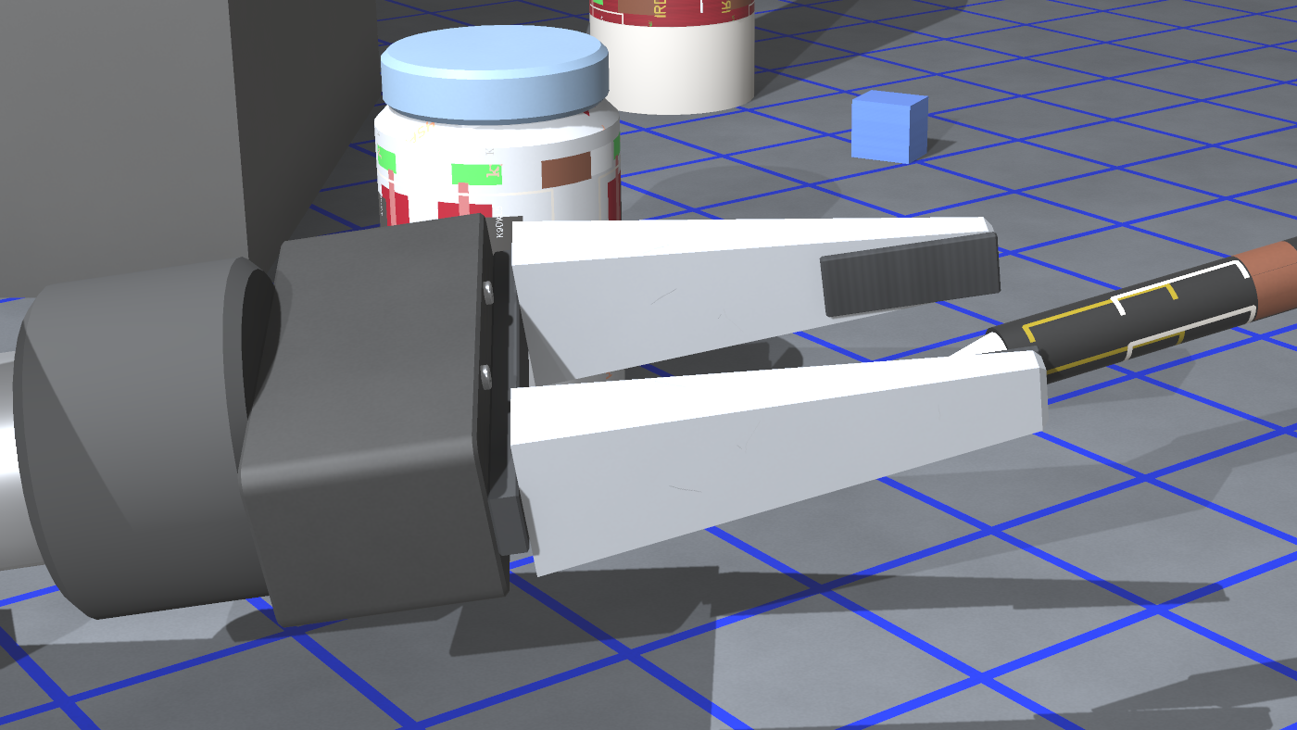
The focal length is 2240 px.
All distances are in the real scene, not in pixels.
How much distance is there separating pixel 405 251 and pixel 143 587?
0.304ft

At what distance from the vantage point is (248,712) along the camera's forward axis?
0.498 meters

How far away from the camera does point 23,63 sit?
747 mm

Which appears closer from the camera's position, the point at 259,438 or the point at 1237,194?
the point at 259,438

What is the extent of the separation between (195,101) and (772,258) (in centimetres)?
32.6

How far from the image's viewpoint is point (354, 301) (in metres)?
0.472

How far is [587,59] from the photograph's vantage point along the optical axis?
60.7cm

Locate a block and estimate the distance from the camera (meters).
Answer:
[889,126], 0.923 meters

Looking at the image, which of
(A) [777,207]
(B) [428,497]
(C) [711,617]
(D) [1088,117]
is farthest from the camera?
(D) [1088,117]

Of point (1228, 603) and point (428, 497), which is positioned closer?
point (428, 497)

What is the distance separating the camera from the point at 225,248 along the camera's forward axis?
30.20 inches

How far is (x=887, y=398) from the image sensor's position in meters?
0.434

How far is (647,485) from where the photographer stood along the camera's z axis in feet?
1.423

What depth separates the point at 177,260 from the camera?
30.29 inches

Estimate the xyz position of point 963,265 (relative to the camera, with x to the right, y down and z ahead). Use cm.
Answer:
(6.8, -2.2, 48.6)

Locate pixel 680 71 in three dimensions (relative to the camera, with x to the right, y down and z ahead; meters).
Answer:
(0.014, -0.131, 1.003)

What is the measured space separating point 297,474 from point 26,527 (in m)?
0.070

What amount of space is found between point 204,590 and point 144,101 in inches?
13.12
